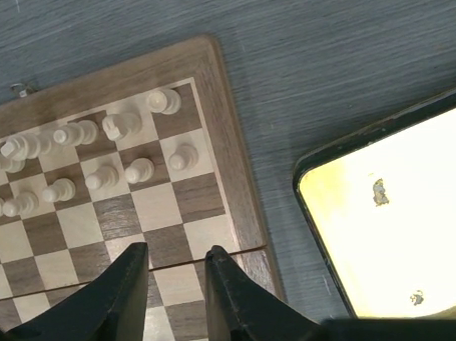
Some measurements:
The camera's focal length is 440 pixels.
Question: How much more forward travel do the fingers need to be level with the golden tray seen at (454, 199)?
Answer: Roughly 0.098 meters.

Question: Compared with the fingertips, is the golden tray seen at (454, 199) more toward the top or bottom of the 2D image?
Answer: Top.

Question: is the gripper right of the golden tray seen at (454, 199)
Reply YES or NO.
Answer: NO.

